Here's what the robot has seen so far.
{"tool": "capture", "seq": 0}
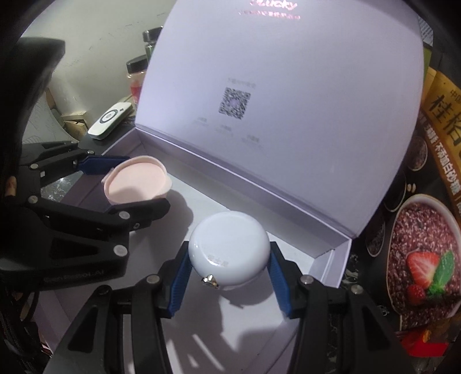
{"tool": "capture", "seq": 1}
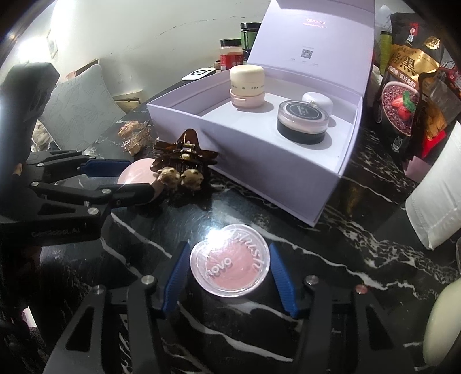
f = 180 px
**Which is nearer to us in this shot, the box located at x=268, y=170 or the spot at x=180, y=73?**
The box located at x=268, y=170.

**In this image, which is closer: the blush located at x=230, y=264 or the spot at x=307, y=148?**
The blush located at x=230, y=264.

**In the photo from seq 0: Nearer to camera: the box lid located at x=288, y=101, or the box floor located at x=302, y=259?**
The box lid.

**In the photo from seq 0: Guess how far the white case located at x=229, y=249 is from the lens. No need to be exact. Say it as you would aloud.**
Ninety-five millimetres.

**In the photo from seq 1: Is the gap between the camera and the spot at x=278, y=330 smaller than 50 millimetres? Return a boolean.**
False

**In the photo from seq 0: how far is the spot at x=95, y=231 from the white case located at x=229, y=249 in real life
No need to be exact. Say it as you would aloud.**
Seventy-seven millimetres.

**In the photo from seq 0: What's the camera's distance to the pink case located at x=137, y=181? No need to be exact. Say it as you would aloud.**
One hundred thirty-six millimetres.

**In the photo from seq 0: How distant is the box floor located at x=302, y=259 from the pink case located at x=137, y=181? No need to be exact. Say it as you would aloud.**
One hundred fifty-nine millimetres.

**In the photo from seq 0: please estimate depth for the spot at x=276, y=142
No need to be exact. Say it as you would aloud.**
One hundred millimetres.

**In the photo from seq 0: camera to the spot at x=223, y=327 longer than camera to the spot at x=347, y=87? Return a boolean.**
True

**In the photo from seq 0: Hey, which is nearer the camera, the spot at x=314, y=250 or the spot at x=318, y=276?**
The spot at x=318, y=276.

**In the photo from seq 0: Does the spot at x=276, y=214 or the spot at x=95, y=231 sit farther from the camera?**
The spot at x=276, y=214.

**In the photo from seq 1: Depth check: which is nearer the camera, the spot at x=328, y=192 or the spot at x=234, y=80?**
The spot at x=328, y=192.

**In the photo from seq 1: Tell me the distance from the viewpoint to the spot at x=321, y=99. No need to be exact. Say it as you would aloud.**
Two hundred millimetres.

